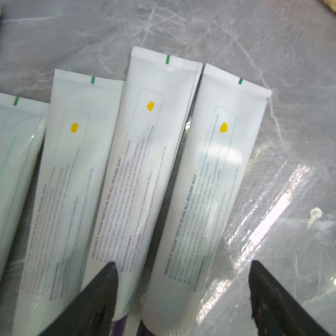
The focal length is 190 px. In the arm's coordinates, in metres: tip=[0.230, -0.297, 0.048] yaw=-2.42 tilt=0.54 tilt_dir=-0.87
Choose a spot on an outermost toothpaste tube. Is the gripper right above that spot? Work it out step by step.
Outermost toothpaste tube: at (212, 174)
Where the gripper would land: (185, 252)
Gap right in the image ~ 0.018 m
Gap up in the image ~ 0.047 m
Image right, in the arm's axes = (cos(yaw), sin(yaw)) = (cos(-2.42), sin(-2.42)) = (-0.751, -0.661)
Image up, in the arm's axes = (-sin(yaw), cos(yaw)) = (0.661, -0.751)
Move = gap right * image right + gap up * image up = 0.018 * (-0.751, -0.661) + 0.047 * (0.661, -0.751) = (0.018, -0.047) m
New position = tip + move = (0.230, -0.297) + (0.018, -0.047) = (0.248, -0.344) m
Length of the move = sqrt(0.018**2 + (-0.047)**2) = 0.050 m
Lined up (within 0.02 m)? 0.050 >= 0.02, so no
